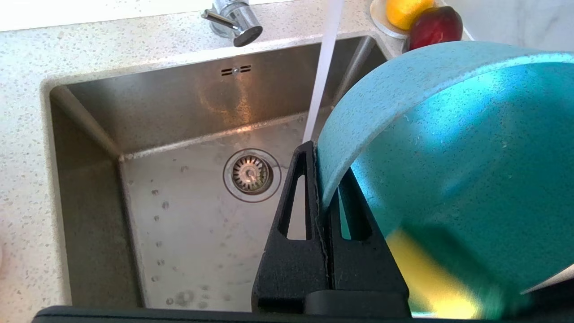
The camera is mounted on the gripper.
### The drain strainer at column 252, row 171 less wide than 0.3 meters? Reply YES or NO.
YES

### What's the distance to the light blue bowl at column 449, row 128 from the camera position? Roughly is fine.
0.14 meters

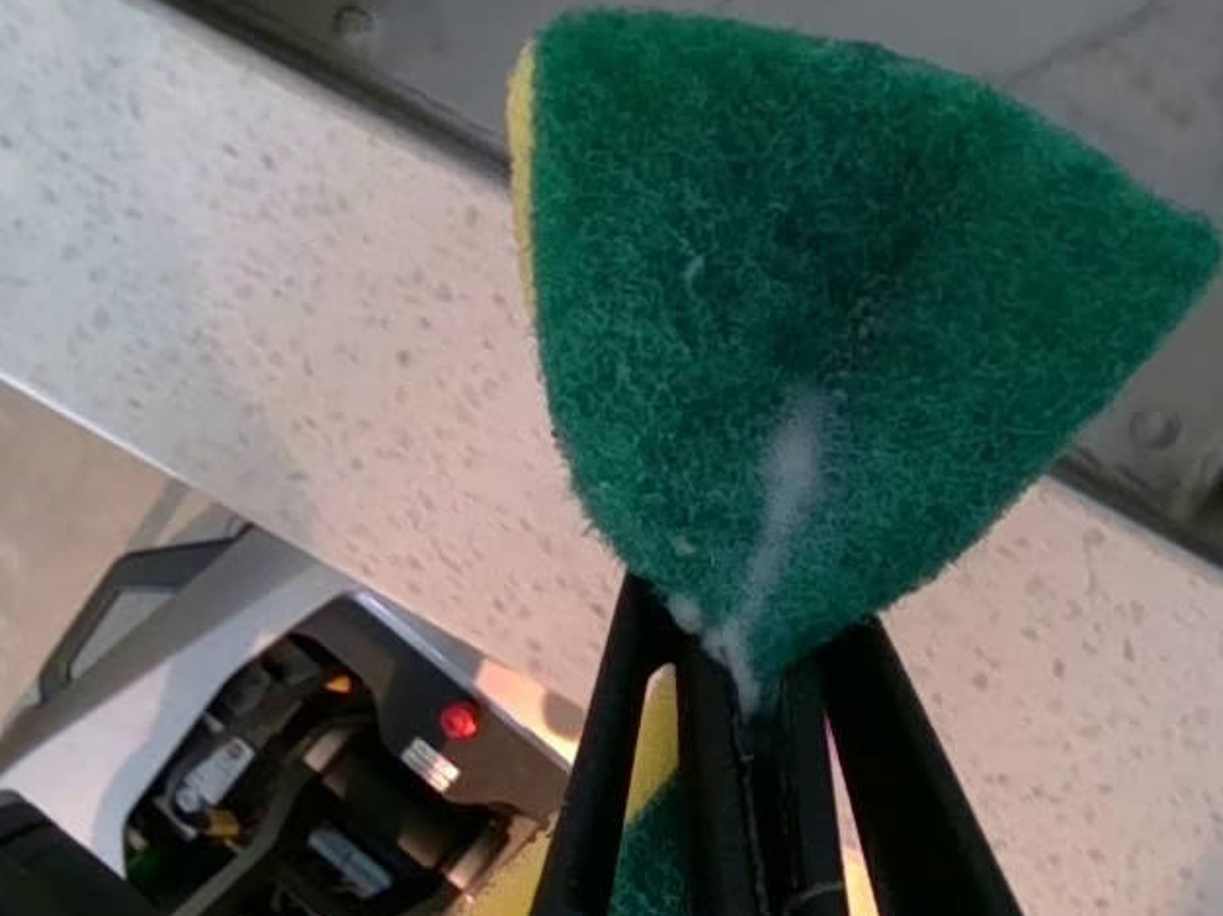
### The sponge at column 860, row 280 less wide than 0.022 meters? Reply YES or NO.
NO

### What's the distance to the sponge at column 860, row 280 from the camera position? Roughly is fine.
0.10 meters

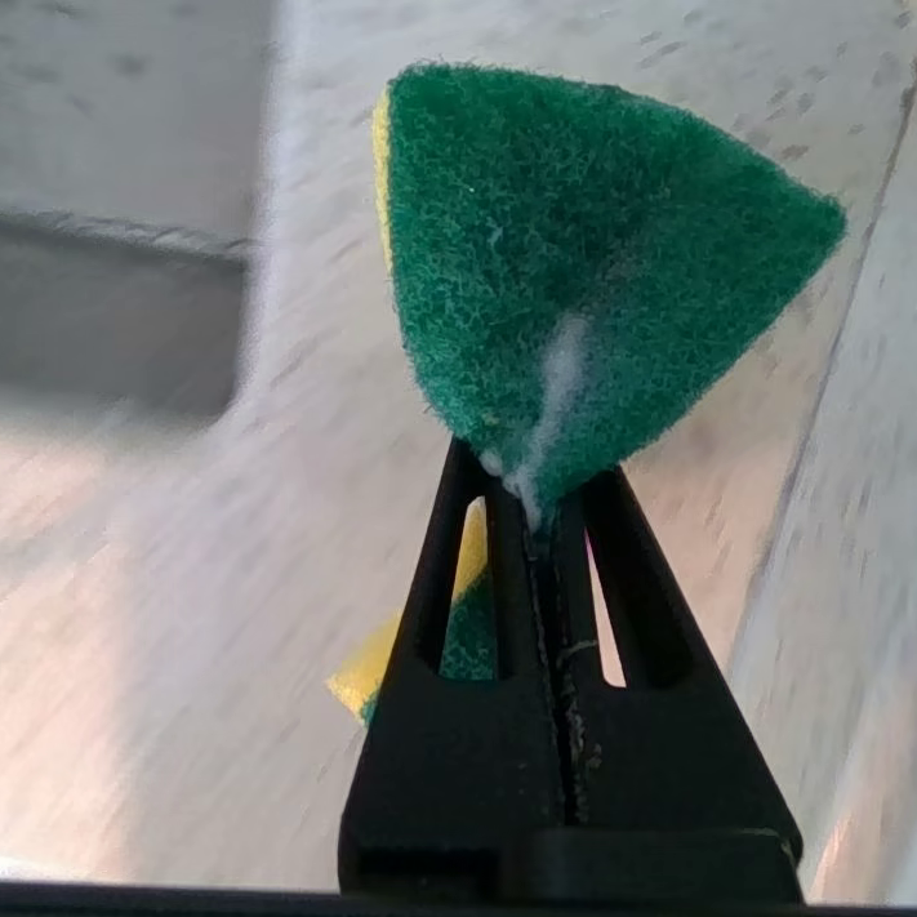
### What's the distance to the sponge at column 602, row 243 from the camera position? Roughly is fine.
0.10 meters

